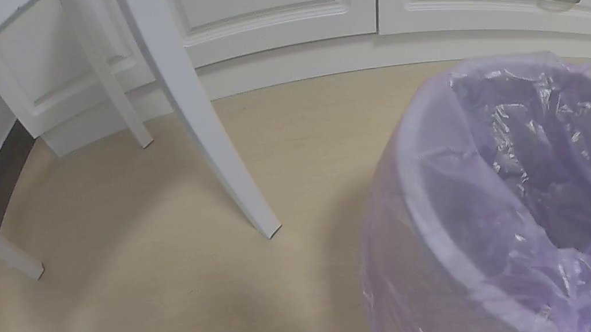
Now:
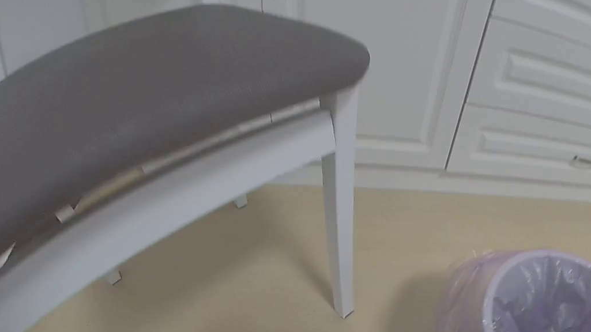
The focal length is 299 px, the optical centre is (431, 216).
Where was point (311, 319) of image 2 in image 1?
[231, 249]
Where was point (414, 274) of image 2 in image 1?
[357, 163]
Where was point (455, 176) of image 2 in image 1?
[393, 40]
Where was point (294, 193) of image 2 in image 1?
hidden
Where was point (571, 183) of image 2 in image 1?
[544, 32]
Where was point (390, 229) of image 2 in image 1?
[321, 119]
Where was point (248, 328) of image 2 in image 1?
[164, 281]
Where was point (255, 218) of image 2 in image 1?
[163, 152]
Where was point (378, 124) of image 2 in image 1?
out of view
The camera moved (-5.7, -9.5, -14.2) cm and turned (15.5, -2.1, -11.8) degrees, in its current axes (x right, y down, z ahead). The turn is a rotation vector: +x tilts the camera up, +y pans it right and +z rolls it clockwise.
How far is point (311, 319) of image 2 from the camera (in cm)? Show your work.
Match in image 1: (231, 249)
Lens distortion: too large to triangulate
Depth by eye ≈ 49.0 cm
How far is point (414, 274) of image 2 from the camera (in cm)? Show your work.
Match in image 1: (357, 163)
Lens distortion: small
Corrected for the turn = (357, 163) rotated by (-15.5, 2.1, 11.8) degrees = (374, 231)
Disparity in y = 231 - 274 = -43 px
Pixels from centre = 231 - 216 = 15 px
Depth = (focal length × move down - pixels from centre × move ahead) / disparity = (299 × (-9.5) - 15 × (-14.2)) / (-43) = (-2840.5 - (-213)) / (-43) = -2627.5 / (-43) = 61.1 cm
